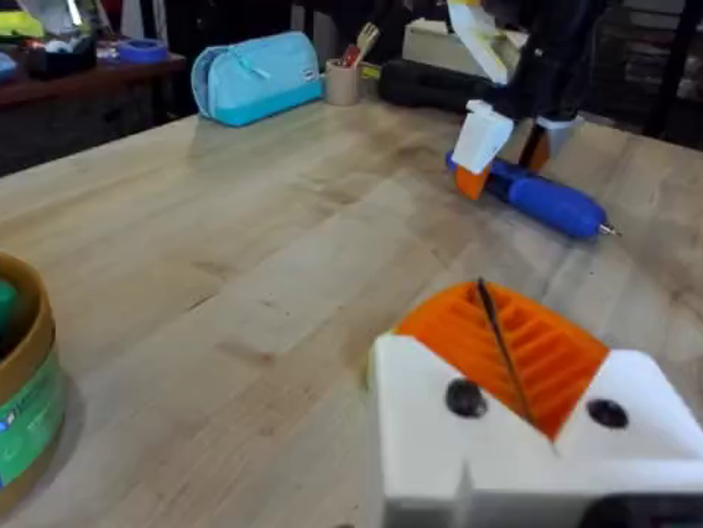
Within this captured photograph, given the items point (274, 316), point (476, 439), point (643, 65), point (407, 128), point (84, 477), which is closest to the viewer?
point (476, 439)

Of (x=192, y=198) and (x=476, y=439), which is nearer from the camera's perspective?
(x=476, y=439)

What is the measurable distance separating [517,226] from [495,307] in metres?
0.456

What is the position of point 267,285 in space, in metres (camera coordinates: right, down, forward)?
(-0.070, 0.018, 0.444)

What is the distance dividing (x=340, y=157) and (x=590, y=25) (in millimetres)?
305

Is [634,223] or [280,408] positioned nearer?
[280,408]

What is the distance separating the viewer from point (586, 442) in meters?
0.081

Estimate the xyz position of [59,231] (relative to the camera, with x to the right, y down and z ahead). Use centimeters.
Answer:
(-26.5, -3.0, 48.3)

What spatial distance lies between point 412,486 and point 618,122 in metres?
1.826

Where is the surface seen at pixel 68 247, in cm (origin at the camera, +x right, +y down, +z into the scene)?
(-24.8, -1.5, 46.5)

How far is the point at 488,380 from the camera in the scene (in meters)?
0.104

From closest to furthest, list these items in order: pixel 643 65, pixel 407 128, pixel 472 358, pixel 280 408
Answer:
pixel 472 358 < pixel 280 408 < pixel 407 128 < pixel 643 65

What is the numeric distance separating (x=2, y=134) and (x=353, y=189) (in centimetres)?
238.2

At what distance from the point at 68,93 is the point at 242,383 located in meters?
0.931

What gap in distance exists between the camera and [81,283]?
427 mm

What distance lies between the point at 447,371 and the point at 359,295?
35.2 centimetres

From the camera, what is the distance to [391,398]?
0.086m

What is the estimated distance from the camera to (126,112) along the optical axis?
2.601m

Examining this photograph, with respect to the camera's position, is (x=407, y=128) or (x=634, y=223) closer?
(x=634, y=223)

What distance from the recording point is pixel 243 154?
2.095ft

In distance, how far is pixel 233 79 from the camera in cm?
68.9

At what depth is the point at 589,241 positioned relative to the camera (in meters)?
0.547

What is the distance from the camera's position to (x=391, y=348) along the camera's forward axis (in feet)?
0.325
